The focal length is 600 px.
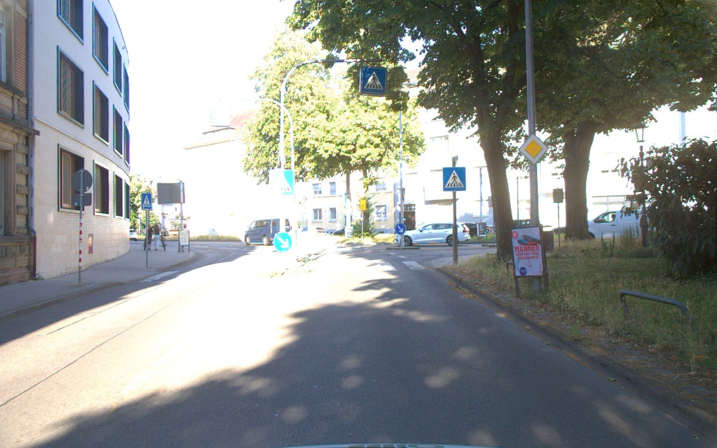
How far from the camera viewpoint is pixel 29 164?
17.0 metres

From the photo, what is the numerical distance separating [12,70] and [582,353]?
16017 mm

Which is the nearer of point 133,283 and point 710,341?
point 710,341

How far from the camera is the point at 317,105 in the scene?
47.0 metres

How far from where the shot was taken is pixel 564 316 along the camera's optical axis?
29.4 feet

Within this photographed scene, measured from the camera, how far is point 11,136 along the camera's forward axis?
16.1 meters

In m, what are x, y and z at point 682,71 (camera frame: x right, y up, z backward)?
(9.91, 4.42, -18.79)

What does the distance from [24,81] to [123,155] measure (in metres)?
15.3

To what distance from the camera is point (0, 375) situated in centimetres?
650

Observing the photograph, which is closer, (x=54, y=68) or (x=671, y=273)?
(x=671, y=273)

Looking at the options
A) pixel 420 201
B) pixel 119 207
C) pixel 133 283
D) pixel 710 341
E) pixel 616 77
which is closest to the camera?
pixel 710 341

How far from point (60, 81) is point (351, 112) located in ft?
85.9

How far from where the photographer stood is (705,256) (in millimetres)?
10313

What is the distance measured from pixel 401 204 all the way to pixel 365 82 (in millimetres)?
47523

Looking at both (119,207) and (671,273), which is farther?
(119,207)

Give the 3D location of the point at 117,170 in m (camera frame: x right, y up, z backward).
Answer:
(-11.93, 2.31, -29.15)

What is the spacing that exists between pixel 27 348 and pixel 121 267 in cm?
1578

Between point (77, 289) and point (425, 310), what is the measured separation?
955cm

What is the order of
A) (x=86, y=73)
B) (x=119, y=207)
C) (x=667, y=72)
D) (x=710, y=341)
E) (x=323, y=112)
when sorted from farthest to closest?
(x=323, y=112)
(x=119, y=207)
(x=86, y=73)
(x=667, y=72)
(x=710, y=341)

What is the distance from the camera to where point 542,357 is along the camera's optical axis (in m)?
7.01

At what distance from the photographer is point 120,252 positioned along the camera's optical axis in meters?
29.6

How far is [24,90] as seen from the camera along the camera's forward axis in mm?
16935

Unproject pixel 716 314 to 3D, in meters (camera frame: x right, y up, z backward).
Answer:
(4.19, -1.07, -7.17)
